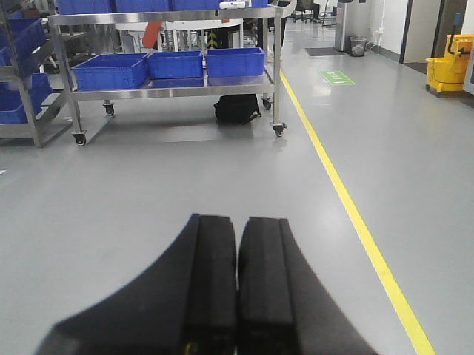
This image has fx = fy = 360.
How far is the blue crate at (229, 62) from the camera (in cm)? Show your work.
True span: about 42.9 cm
Edges: (207, 63), (264, 61)
Apparent span = sqrt((264 - 207)^2 + (63 - 61)^2) = 57 px
Distance from the camera = focal length * true span / apparent span = 360 * 42.9 / 57 = 270.9 cm
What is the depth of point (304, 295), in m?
0.084
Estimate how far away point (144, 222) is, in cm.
169.5
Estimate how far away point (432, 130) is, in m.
2.673
